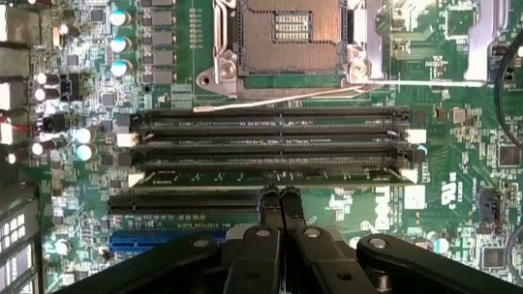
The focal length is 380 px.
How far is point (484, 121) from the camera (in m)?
0.209
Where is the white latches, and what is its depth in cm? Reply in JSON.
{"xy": [415, 174], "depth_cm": 19.3}
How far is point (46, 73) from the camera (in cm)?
20.0
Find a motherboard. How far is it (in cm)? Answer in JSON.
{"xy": [446, 234], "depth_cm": 21.3}
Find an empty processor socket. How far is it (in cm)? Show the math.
Location: (291, 26)
Edges: (238, 28), (343, 28)
Apparent size = 343 - 238 = 105 px
True size: about 5.6 cm
Depth = focal length * true size / apparent size = 380 * 5.6 / 105 = 20.3 cm
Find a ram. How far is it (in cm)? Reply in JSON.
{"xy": [330, 172], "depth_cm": 20.4}
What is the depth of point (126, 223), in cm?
21.4
